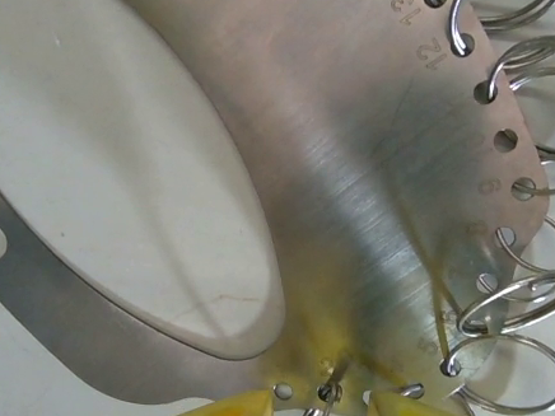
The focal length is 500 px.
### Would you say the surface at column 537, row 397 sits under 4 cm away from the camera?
No

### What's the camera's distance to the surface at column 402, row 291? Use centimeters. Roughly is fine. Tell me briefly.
Estimated at 10 cm.

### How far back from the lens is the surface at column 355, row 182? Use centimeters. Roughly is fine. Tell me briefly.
Roughly 10 cm.

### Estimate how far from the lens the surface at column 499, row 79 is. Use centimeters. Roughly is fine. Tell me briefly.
Looks like 9 cm.

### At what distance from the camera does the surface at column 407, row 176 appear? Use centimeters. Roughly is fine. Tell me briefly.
That's 10 cm.

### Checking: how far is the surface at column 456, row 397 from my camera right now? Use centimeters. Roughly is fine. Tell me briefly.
10 cm from the camera.

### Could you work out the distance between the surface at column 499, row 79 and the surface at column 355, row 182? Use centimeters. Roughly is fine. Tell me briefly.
Straight line: 3 cm.

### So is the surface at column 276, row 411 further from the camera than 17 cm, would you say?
No

